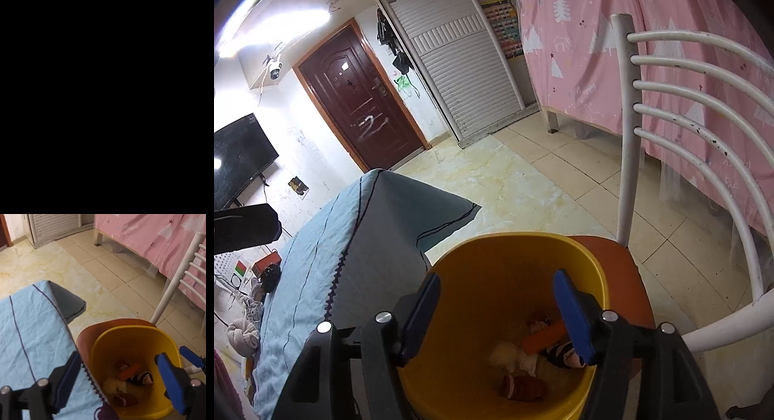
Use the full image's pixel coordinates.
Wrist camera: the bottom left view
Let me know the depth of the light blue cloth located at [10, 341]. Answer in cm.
Around 19.3 centimeters.
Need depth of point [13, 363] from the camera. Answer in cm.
17.6 centimeters, roughly.
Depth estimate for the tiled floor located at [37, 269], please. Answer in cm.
Roughly 143.9 centimeters from the viewpoint.
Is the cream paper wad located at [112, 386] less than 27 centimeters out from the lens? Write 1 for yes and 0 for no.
0
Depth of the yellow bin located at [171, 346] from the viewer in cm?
31.8 centimeters, roughly.
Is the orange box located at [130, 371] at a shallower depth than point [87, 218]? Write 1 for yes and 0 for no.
1
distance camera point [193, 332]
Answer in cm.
I'd say 106.3 centimeters.
